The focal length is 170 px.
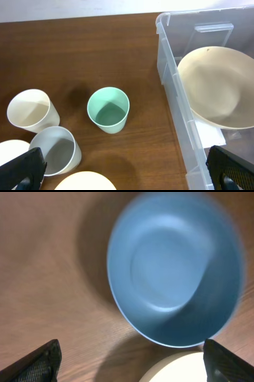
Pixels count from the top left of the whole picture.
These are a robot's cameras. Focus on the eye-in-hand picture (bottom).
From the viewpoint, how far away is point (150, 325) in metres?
0.239

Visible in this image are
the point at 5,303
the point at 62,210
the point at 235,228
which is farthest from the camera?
the point at 235,228

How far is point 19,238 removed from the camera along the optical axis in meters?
0.211

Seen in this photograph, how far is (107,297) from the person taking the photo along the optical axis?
23.9 cm

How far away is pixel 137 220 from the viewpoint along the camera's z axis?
0.239 m

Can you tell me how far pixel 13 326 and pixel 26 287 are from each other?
0.048 m

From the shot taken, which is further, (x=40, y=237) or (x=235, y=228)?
(x=235, y=228)

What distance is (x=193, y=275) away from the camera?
28.3 centimetres

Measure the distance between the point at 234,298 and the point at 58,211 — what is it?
0.898ft

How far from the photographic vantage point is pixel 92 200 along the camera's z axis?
24.1 cm

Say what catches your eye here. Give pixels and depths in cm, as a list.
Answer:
- blue bowl (175, 271): 27.4 cm

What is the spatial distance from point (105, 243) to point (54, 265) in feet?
0.246

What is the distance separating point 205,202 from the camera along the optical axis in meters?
0.240

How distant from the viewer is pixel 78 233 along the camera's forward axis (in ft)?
0.763

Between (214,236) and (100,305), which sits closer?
(100,305)

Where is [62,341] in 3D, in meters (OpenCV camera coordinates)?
(-0.082, 0.070, 0.219)

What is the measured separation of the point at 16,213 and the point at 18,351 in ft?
0.553

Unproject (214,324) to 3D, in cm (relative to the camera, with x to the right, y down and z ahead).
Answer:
(12.4, 5.3, 24.2)
